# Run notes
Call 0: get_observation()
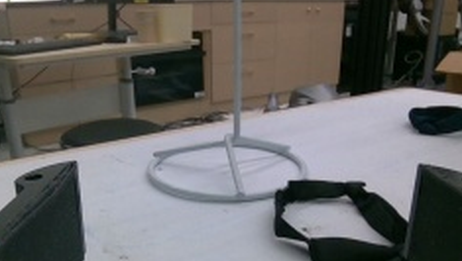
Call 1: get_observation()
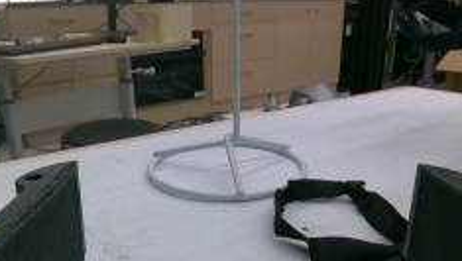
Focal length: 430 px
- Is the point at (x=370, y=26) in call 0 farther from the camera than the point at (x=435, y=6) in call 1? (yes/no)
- yes
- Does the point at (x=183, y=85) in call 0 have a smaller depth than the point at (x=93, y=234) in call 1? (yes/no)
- no
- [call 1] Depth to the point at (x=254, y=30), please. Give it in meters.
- around 3.16 metres
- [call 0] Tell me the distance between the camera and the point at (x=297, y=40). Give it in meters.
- around 3.42 metres
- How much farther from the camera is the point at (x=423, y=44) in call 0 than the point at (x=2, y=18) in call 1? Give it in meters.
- 1.30 metres
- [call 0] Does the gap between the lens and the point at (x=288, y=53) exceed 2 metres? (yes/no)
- yes
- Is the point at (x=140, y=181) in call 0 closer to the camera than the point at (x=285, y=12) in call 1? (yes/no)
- yes
